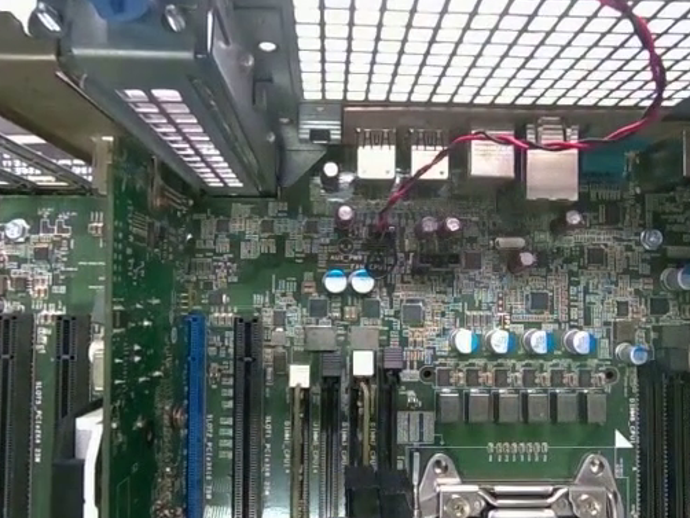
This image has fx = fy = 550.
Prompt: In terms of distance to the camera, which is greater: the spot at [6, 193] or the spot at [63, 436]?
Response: spot at [6, 193]

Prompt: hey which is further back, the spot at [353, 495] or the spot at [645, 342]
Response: spot at [645, 342]

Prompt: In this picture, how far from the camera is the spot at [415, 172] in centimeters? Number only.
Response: 18.3

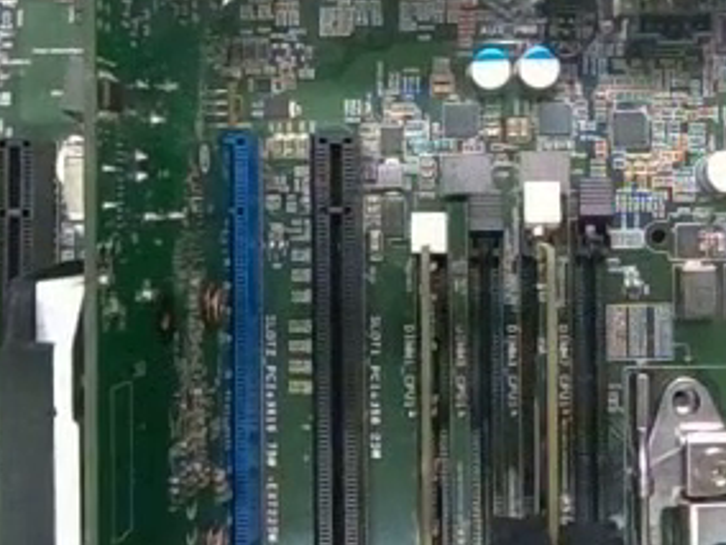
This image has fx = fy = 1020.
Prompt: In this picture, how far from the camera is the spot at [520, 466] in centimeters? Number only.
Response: 19.9

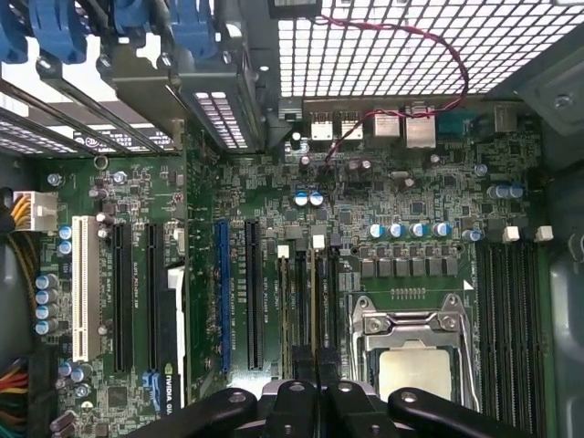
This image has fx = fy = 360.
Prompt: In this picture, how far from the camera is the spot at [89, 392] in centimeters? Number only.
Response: 22.2

